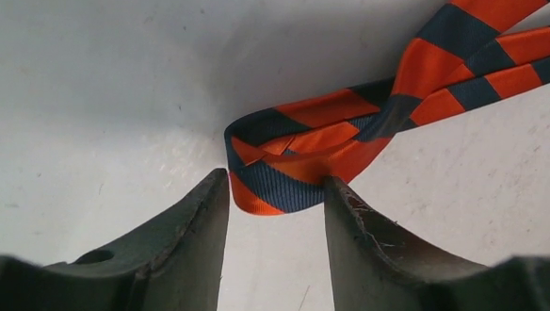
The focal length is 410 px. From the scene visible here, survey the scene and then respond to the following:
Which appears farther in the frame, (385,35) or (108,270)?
(385,35)

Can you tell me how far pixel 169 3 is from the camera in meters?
0.133

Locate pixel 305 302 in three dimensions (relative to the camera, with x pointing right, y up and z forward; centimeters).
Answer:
(1.9, -9.1, 25.4)

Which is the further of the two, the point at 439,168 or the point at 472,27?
the point at 439,168

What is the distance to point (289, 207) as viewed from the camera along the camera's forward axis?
15.5 centimetres

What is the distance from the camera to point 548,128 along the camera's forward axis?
26.8 centimetres

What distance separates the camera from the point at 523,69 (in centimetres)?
21.5

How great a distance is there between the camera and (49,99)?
134mm

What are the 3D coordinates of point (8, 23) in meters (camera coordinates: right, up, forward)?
(-0.079, 0.039, 0.119)

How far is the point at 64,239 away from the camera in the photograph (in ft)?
0.538

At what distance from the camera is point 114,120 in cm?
14.7

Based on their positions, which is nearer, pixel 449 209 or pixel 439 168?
pixel 439 168

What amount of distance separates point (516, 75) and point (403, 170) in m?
0.080

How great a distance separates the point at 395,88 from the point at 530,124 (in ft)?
0.453

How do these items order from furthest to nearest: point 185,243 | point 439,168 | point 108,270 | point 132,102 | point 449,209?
point 449,209 > point 439,168 > point 132,102 > point 185,243 > point 108,270

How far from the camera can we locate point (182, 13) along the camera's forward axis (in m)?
0.137

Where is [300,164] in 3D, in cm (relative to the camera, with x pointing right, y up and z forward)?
(1.0, -0.3, 15.0)

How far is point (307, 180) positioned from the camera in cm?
15.2

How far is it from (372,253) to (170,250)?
0.128 feet

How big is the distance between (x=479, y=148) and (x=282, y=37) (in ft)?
0.519

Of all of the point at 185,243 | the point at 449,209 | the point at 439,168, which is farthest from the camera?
the point at 449,209

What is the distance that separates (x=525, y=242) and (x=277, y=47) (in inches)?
11.92

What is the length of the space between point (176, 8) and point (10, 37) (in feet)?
0.166
